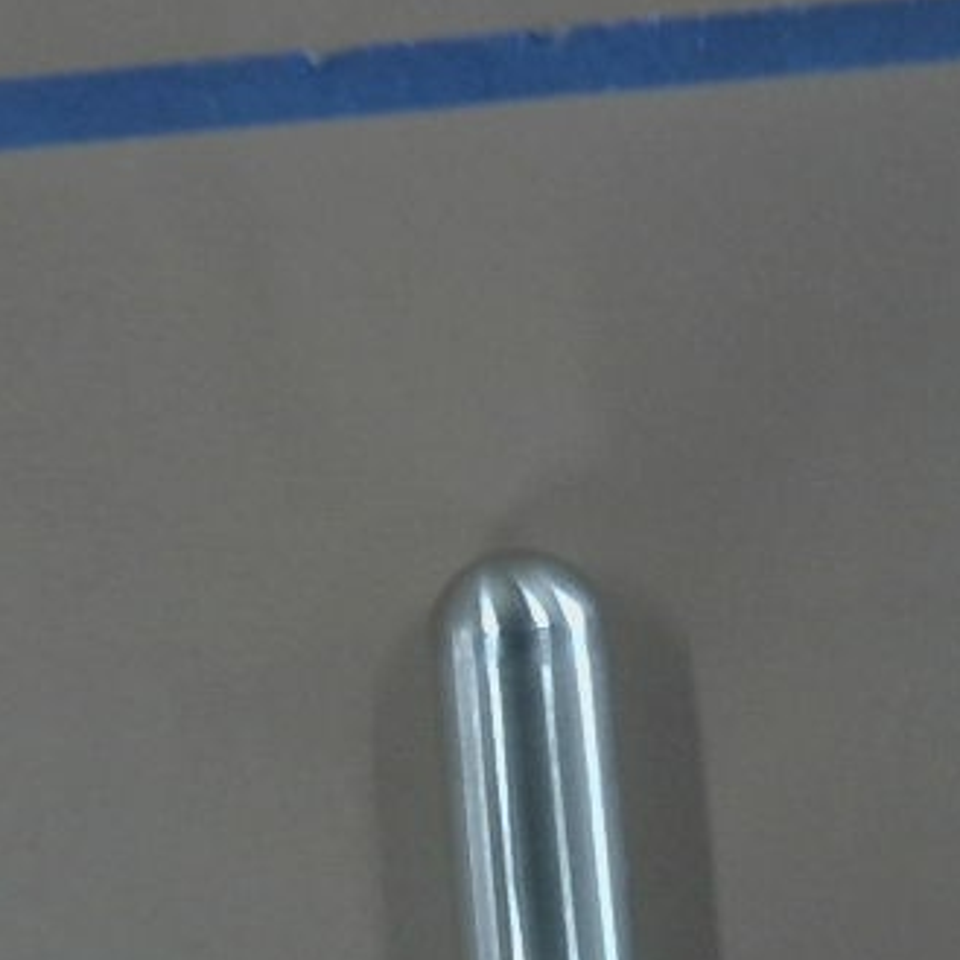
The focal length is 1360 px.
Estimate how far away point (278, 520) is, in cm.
19.5
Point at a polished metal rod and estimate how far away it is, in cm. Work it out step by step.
Location: (517, 622)
Endpoints: (465, 889), (621, 875)
Span in pixels = sqrt((621 - 465)^2 + (889 - 875)^2) = 157 px
Real span: about 2.3 cm
Depth = focal length * real span / span in pixels = 1360 * 2.3 / 157 = 19.9 cm
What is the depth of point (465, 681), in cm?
19.4
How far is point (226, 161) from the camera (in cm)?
18.9
